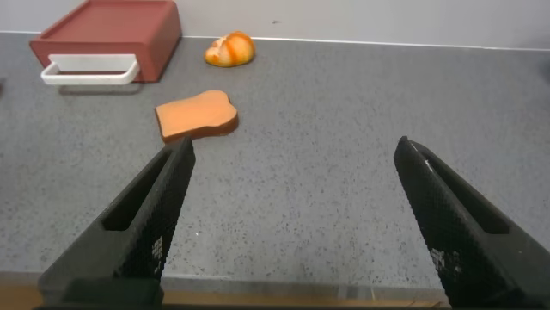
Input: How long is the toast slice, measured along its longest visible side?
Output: 0.117 m.
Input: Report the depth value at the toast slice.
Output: 0.423 m.
